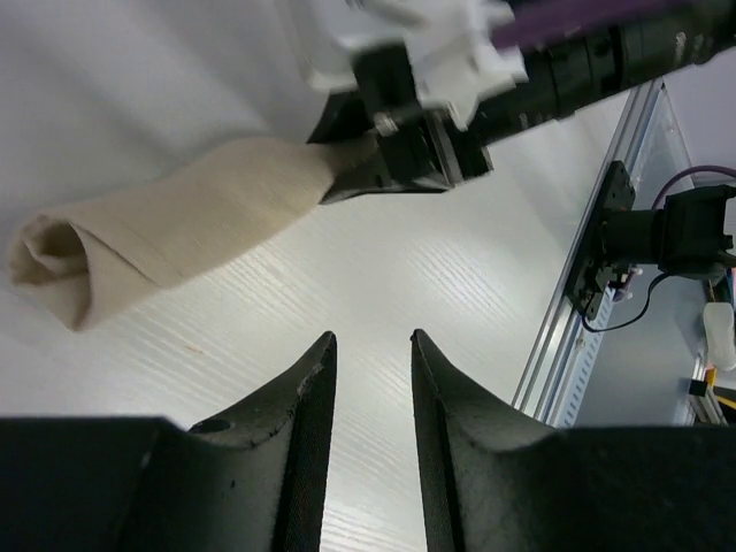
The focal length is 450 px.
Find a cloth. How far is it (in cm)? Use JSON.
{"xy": [90, 258], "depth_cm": 19.1}
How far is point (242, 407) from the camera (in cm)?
8.3
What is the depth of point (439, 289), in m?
0.36
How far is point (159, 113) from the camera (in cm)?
22.1
